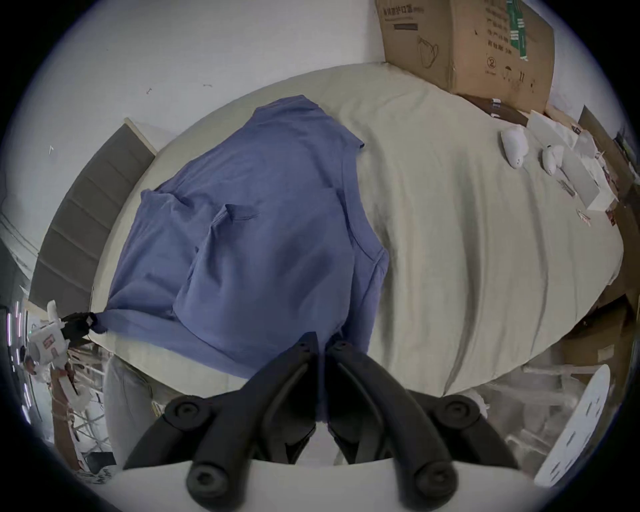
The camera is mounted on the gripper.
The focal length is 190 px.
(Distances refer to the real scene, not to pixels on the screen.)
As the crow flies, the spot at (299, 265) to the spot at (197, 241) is 17.8cm.
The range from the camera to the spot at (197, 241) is 24.7cm.
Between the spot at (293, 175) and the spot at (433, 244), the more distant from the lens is the spot at (293, 175).
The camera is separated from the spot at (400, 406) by 4.5cm.
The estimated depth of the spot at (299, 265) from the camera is 18.6cm.
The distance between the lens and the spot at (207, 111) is 74.2cm.
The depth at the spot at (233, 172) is 28.8cm.
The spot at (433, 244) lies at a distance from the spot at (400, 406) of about 15.8cm.
